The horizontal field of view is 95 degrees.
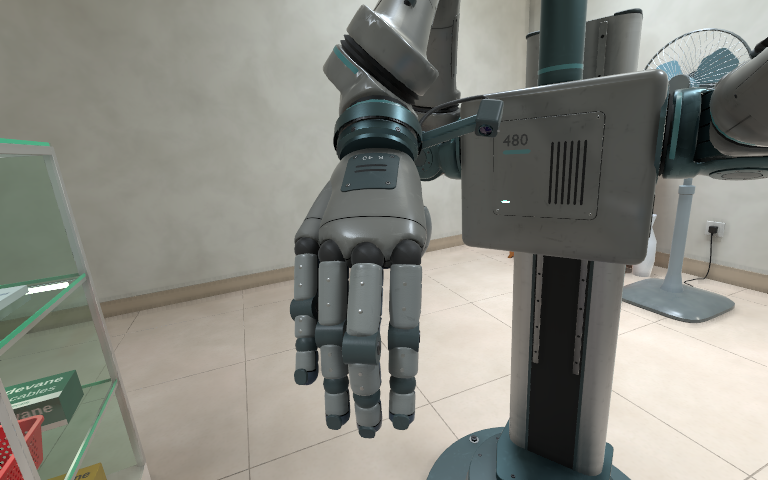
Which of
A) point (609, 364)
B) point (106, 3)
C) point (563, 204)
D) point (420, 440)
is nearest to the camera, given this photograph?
point (563, 204)

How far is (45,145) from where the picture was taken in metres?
0.74

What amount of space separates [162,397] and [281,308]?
0.79 meters

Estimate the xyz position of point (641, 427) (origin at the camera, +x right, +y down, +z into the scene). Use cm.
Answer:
(78.7, 57.3, 107.6)

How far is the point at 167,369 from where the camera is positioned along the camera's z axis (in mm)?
1550

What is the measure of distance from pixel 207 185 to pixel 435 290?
1.57 meters

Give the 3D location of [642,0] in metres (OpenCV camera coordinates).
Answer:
(1.585, -1.469, 2.159)

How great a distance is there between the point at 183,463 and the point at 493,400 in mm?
1008

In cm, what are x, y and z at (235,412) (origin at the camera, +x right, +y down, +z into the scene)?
(-53.1, 61.7, 125.9)

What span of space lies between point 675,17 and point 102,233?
139.03 inches

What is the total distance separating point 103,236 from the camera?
2.04m

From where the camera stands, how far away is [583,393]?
730mm

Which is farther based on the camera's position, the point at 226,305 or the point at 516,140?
the point at 226,305

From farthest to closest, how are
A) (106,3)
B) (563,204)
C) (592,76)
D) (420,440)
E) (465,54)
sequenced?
(465,54), (106,3), (420,440), (592,76), (563,204)

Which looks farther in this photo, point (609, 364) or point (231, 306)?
point (231, 306)

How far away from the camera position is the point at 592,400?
28.49 inches

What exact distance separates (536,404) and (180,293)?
7.247ft

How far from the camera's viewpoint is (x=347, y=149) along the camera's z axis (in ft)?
0.81

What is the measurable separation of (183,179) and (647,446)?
2.48 metres

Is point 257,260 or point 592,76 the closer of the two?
point 592,76

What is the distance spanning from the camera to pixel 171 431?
1.19 metres

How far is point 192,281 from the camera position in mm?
2286

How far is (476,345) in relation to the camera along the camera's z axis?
1.57 meters
